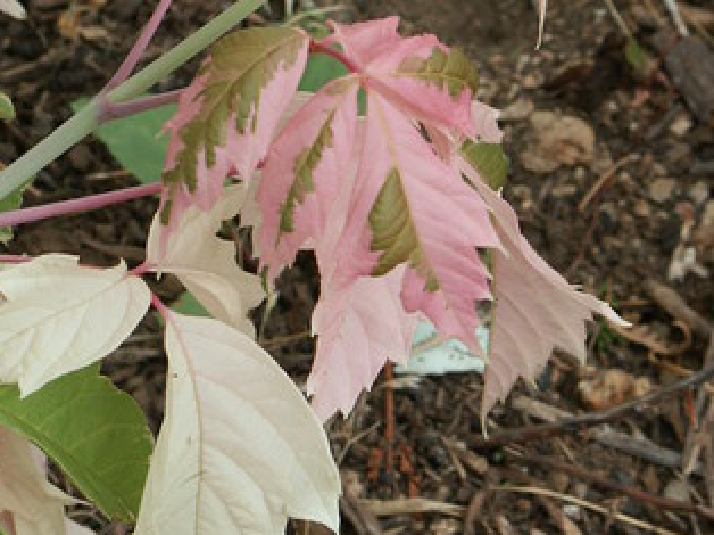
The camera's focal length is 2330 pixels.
how far away is the pink variegated leaf at pixel (428,224) from the camera in this shot
[A] 33.3 cm
[B] 55.3 cm
=> B
I want to know how far the surface at (119,313) is from the camera.
[A] 111.3 cm
[B] 57.9 cm
=> B
which one is more distant the surface at (692,415) or the surface at (201,265)
[A] the surface at (692,415)
[B] the surface at (201,265)
=> A
What's the range from the camera to the white-edged leaf at pixel (226,472)?
[A] 40.5 cm
[B] 58.3 cm
[C] 120.8 cm
[D] 83.9 cm
=> B
So how far away from us is the surface at (417,180) in this picture?
[A] 55.7 cm
[B] 34.1 cm
[C] 20.9 cm
=> A
Please estimate how far the pink variegated leaf at pixel (428,224) lies from the white-edged leaf at pixel (226,472).
[A] 24.9 cm
[B] 8.5 cm
[C] 14.6 cm
[D] 42.6 cm
=> B
What is the Euclidean distance between the surface at (201,265) and the surface at (119,313)?
[A] 1.5 cm
[B] 2.8 cm
[C] 5.3 cm
=> C
